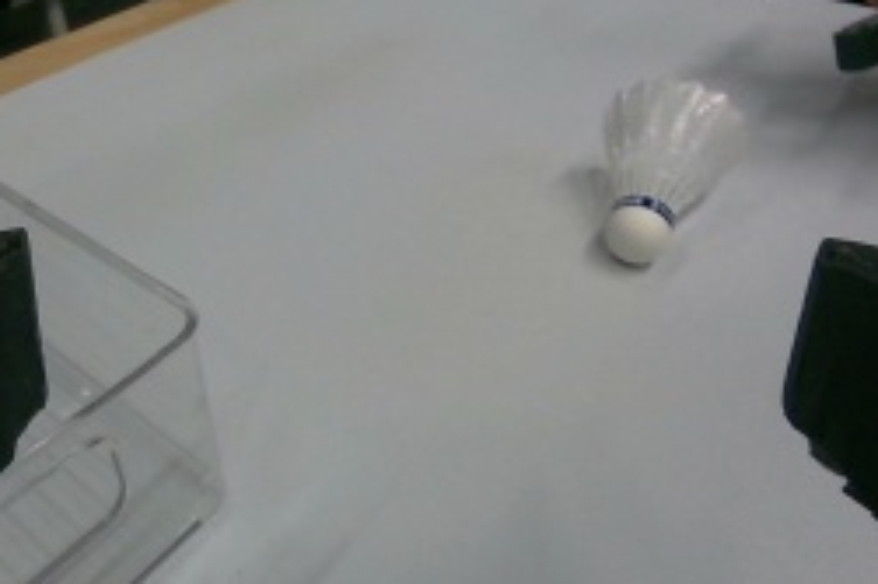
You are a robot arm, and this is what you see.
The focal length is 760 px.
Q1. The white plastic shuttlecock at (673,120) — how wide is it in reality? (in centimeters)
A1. 5.0 centimeters

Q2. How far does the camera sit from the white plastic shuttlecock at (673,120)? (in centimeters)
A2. 33.1 centimeters

